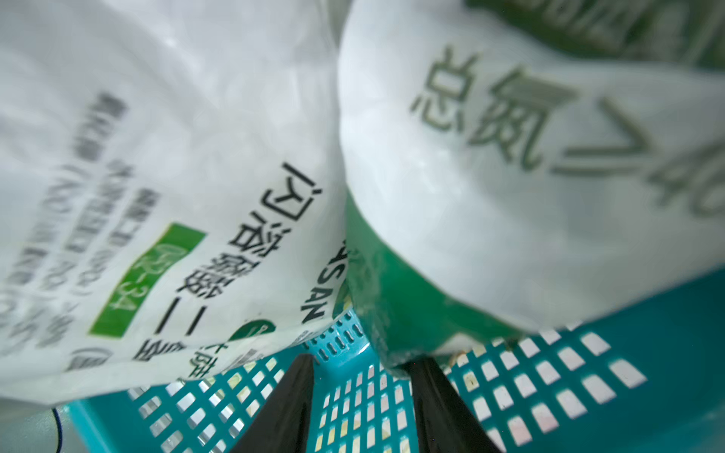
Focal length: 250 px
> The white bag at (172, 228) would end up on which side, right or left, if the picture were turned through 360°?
Left
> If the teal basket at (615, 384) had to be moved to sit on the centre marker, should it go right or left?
Left
